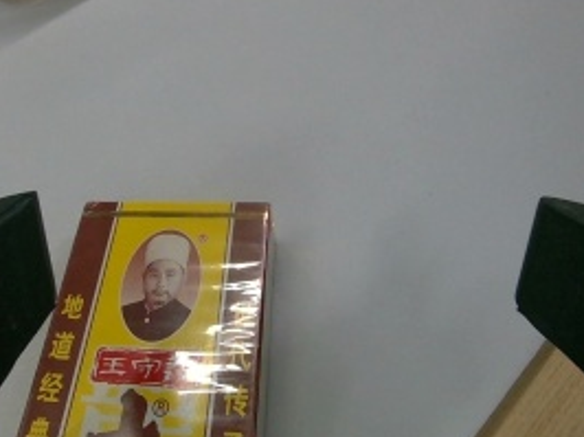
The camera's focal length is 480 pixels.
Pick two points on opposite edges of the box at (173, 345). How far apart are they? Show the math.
Actual size ≈ 5.7 cm
Opposite edges: (46, 340), (261, 349)
Apparent size = √((261 - 46)² + (349 - 340)²) = 215 px
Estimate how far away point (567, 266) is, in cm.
7.7
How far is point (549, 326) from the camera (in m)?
0.082
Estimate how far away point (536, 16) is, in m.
0.209
